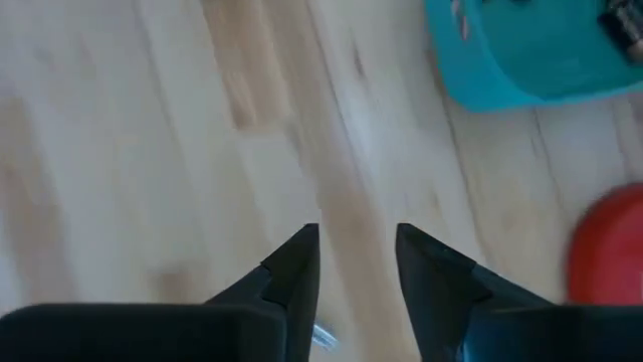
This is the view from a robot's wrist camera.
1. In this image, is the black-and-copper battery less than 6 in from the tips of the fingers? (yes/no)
no
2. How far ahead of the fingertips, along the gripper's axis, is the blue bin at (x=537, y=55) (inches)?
7.0
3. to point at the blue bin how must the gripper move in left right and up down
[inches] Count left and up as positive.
-6.1, 2.4
